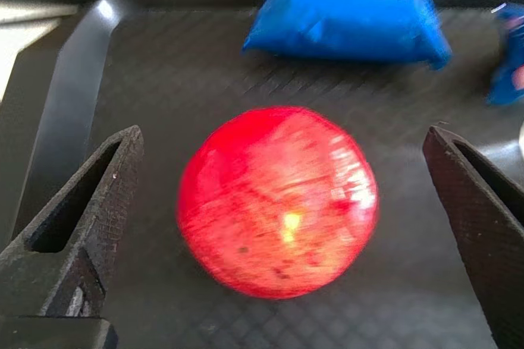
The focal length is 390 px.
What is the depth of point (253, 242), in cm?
13.2
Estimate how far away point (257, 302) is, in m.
0.187
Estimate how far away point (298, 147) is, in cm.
13.9
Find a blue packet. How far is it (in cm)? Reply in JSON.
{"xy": [351, 12], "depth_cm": 20.5}
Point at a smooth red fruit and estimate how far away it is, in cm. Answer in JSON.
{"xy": [279, 197], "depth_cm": 13.1}
